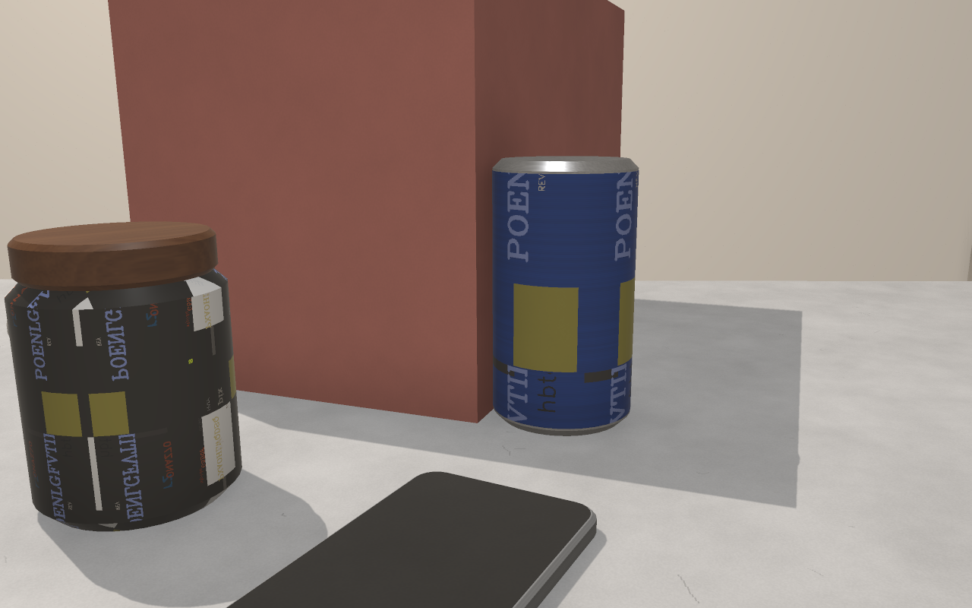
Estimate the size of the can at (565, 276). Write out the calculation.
Physical span ≈ 12.2 cm
Opposite edges: (565, 156), (565, 435)
Apparent span = 435 − 156 = 279 px
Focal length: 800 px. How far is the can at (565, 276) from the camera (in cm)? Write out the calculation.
Depth = focal length × physical span ÷ apparent span = 800 × 12.2 ÷ 279 = 35.0 cm
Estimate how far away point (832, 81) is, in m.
3.730
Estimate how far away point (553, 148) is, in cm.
46.0
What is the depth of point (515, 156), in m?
0.399
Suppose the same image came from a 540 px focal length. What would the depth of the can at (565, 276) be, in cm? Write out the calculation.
Depth = focal length × physical span ÷ apparent span = 540 × 12.2 ÷ 279 = 23.6 cm
